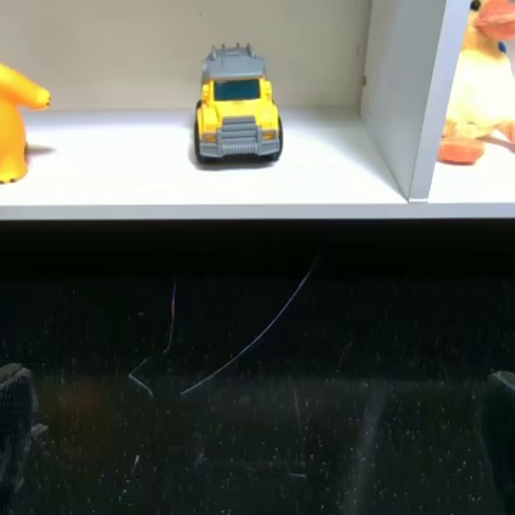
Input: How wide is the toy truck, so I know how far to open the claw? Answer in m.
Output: 0.053 meters
